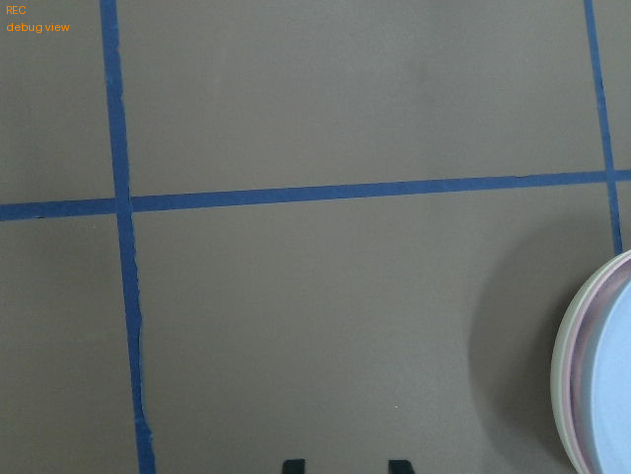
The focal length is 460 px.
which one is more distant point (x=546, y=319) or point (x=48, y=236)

Point (x=546, y=319)

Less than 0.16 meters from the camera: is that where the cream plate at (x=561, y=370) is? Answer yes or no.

No

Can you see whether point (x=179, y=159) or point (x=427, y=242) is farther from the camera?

Point (x=427, y=242)

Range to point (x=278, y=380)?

Roughly 0.317 meters

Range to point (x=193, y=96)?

Roughly 0.311 meters

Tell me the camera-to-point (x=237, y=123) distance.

Roughly 0.318 meters

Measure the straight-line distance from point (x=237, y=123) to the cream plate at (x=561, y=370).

Roughly 0.303 meters

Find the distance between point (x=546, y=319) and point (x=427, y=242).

Roughly 0.126 meters

